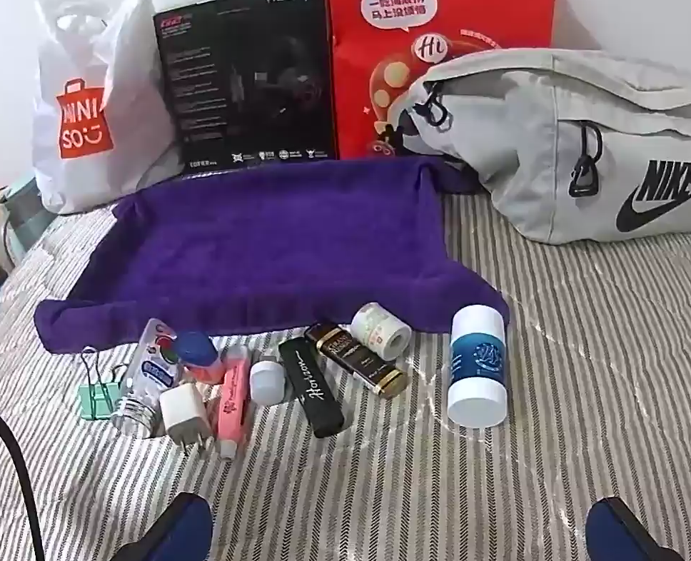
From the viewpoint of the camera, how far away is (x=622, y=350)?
28.2 cm

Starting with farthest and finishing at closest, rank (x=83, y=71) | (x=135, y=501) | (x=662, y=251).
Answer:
1. (x=83, y=71)
2. (x=662, y=251)
3. (x=135, y=501)

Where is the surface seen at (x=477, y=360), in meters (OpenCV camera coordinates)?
(0.078, 0.046, 0.249)

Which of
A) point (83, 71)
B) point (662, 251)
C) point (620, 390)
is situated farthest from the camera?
point (83, 71)

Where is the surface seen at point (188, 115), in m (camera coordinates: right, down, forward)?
(-0.203, -0.220, 0.517)

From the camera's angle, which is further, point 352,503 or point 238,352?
point 238,352

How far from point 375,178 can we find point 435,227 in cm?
12.6

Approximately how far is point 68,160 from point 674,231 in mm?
733

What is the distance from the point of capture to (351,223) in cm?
42.2

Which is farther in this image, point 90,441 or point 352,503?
point 90,441

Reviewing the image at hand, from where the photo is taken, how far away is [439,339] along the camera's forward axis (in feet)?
1.005

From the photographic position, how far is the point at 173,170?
56.7 centimetres

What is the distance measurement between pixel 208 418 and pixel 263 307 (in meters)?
0.088

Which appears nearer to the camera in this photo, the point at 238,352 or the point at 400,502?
the point at 400,502

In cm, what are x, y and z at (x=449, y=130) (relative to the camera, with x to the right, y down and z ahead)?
(8.9, -14.0, 37.8)

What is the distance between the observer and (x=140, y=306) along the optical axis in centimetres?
32.2

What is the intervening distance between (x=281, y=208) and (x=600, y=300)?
32.2 cm

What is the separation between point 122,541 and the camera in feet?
0.697

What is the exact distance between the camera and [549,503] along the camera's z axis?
0.671ft

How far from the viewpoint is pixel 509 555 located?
0.185 m

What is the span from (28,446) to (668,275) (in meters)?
0.596

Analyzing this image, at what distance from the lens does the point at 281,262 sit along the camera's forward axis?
1.276 ft

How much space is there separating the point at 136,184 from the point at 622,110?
1.857 feet
